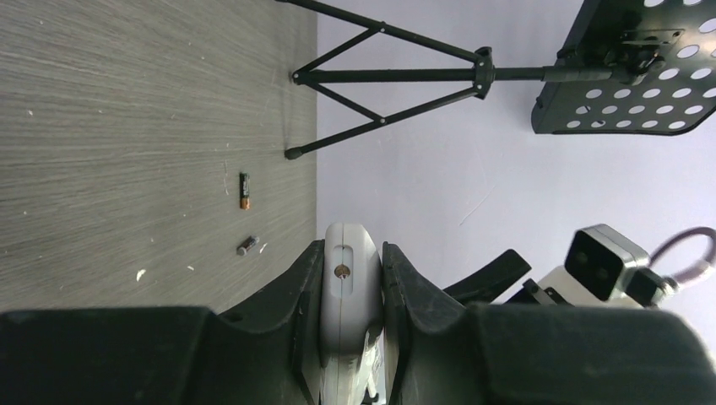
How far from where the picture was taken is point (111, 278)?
0.248 m

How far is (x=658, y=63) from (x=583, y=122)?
15.7 centimetres

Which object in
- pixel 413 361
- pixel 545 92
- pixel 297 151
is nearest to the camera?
pixel 413 361

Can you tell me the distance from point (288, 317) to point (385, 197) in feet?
2.370

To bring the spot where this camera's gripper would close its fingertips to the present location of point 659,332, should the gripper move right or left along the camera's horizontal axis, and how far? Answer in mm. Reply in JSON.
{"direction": "right", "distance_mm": 31}

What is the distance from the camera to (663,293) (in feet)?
0.765

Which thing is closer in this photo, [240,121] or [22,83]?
[22,83]

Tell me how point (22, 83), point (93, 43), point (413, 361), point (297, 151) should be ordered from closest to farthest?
point (413, 361) < point (22, 83) < point (93, 43) < point (297, 151)

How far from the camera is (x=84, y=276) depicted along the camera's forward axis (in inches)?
8.92

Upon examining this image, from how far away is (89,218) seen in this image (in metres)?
0.230

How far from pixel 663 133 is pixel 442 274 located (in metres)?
0.498

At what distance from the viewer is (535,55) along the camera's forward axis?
714 mm

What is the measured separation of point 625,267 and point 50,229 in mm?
352

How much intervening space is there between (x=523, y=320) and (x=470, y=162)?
761mm

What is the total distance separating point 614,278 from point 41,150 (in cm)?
36.0

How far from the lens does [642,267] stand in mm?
238

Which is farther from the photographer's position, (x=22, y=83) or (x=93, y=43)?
(x=93, y=43)

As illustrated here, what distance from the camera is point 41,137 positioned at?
0.198 meters

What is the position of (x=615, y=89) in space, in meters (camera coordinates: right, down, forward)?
(0.417, -0.186, 0.586)

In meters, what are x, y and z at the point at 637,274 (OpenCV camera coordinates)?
(0.185, 0.047, 0.238)

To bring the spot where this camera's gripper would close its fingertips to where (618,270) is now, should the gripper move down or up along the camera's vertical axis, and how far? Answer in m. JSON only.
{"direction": "down", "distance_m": 0.027}

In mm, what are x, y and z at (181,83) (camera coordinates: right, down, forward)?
(-153, -105, 315)

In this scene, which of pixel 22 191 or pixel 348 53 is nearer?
pixel 22 191

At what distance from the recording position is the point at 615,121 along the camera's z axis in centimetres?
66.2

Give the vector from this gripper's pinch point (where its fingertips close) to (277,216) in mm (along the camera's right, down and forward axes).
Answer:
(-119, 1, 404)

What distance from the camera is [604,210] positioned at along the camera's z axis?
2.411ft

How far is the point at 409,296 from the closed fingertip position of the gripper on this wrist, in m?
0.065
